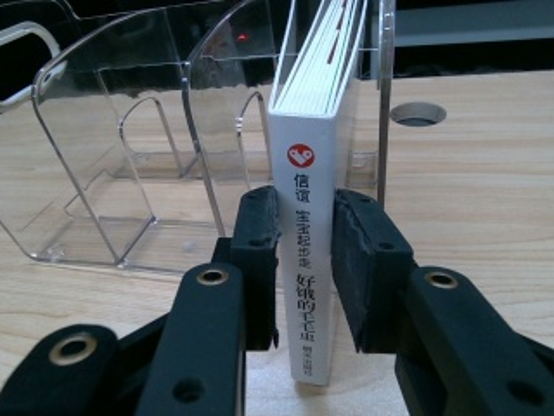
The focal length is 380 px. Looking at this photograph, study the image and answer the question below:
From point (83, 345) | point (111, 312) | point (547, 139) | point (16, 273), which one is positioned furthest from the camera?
point (547, 139)

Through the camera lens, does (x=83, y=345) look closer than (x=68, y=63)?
Yes

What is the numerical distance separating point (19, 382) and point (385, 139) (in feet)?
0.406

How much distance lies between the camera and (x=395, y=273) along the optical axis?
0.245 ft

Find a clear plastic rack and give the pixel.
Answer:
(123, 156)

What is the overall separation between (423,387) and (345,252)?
0.034 metres

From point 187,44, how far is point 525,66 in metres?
1.895

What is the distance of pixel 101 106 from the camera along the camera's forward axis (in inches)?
8.59

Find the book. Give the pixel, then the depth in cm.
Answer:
(310, 234), 10.4 cm

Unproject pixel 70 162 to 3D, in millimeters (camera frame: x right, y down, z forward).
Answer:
(-107, -24, 194)

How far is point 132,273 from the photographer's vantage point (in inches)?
9.57

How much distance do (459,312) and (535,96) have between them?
36.6 cm

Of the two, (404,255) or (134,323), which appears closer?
(404,255)

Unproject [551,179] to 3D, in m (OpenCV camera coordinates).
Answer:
(0.185, -0.019, 0.253)

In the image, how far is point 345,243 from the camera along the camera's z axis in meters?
0.091

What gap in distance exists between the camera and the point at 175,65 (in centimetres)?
28.9

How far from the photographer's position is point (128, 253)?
0.250m

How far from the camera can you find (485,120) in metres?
0.321

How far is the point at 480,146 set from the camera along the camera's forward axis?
293 millimetres
